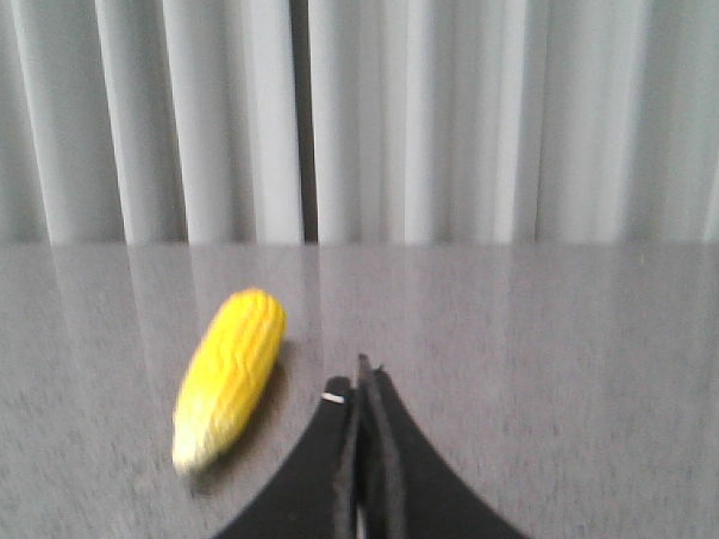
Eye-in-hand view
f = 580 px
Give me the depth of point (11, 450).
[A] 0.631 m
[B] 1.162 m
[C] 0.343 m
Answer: C
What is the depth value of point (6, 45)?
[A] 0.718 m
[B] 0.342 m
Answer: A
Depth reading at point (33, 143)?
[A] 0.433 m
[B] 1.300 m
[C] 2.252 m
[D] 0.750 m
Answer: D
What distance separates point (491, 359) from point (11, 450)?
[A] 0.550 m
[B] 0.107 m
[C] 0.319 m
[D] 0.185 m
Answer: C
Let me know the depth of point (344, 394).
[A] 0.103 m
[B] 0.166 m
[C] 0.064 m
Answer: A
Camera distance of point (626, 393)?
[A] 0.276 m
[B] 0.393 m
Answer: B
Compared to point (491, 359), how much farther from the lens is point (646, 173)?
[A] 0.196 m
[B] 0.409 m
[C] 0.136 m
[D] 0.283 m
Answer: D
